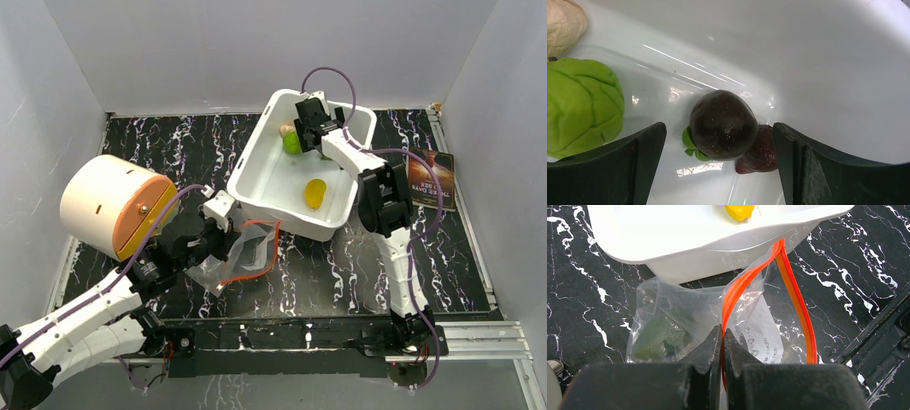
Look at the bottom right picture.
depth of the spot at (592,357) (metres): 0.29
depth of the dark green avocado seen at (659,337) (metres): 0.30
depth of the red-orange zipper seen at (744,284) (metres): 0.15
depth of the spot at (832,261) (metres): 0.37
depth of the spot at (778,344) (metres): 0.22
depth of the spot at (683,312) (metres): 0.32
